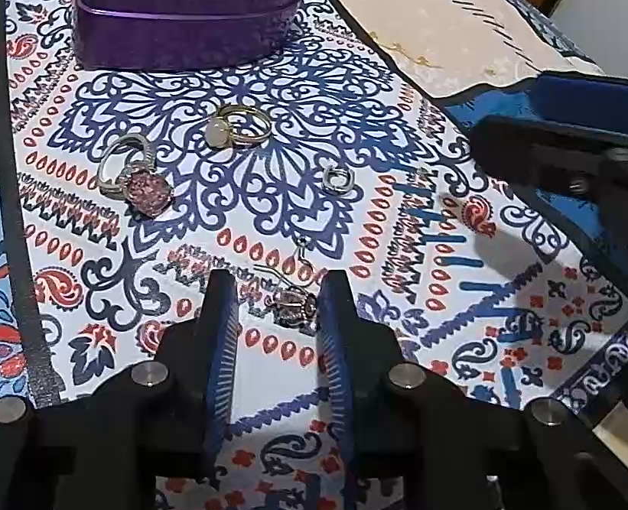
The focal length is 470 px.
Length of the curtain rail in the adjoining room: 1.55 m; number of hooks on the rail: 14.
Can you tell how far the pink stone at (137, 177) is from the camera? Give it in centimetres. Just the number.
13.4
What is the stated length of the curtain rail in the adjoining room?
The stated length of the curtain rail is 1.55 m.
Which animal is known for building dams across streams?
The beaver is known for building dams across streams.
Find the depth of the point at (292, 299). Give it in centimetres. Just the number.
12.9
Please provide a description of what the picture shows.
The picture shows the black jaws of a gripper positioned around a small piece of jewellery on a patterned cloth, with other jewellery and a purple container nearby.
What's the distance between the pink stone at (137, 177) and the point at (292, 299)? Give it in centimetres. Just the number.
5.9
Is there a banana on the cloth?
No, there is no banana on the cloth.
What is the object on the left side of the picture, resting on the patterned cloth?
It is a silver-coloured ring with a pink stone.
